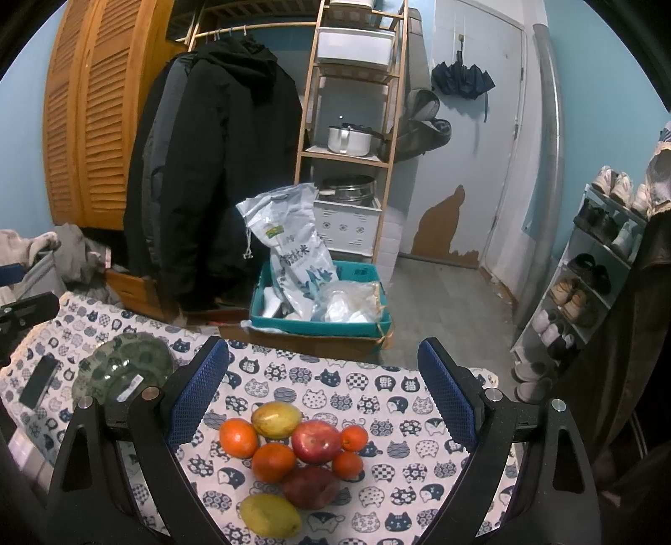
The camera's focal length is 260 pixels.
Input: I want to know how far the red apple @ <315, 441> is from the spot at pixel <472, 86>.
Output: Close to 1672mm.
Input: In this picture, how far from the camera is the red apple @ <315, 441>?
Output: Roughly 304mm from the viewpoint.
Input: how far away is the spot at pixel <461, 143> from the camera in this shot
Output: 1318mm.
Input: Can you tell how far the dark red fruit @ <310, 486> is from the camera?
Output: That's 239mm.
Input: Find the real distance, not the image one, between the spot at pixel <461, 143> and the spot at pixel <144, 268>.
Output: approx 1763mm
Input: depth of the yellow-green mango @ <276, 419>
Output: Estimated at 321mm.
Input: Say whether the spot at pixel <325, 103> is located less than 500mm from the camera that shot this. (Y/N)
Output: N
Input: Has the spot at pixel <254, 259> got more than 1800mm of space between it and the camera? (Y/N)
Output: N
